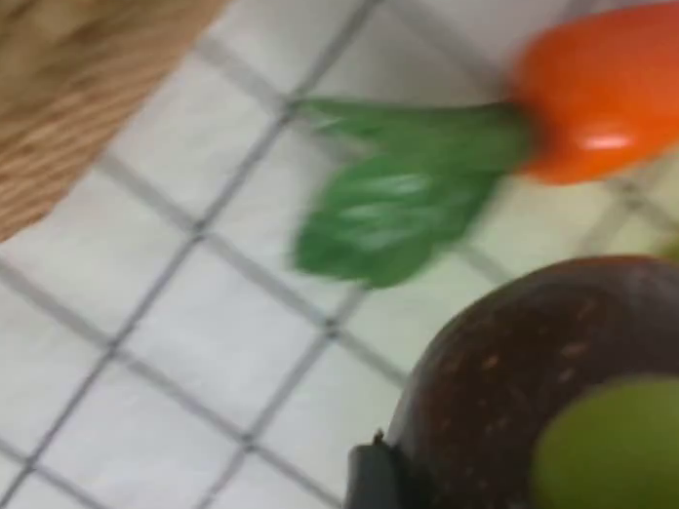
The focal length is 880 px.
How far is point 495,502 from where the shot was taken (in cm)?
10.1

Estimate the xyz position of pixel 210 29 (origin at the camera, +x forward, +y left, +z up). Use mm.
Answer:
(239, 35, 60)

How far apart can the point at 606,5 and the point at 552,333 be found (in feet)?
0.56

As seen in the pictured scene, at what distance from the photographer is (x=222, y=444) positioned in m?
0.25

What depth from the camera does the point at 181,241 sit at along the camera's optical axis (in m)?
0.24

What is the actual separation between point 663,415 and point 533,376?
1.6cm

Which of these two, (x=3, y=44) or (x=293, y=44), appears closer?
(x=3, y=44)

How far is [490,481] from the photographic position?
0.10 metres

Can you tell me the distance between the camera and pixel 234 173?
9.59 inches

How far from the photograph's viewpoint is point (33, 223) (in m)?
0.23

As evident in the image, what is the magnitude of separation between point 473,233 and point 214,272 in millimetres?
74

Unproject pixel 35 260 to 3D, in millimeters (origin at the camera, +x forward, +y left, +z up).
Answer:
(237, 83, -2)

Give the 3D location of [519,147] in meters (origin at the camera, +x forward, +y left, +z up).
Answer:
(0.226, -0.045, 0.026)

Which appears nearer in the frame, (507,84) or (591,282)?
(591,282)

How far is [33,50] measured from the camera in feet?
0.36

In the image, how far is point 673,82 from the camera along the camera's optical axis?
0.22m

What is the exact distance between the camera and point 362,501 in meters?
0.11

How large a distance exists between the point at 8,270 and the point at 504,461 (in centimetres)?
17.4

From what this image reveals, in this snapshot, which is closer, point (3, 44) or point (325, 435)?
point (3, 44)

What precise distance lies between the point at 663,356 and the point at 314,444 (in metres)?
0.16

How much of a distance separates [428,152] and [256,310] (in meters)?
0.07
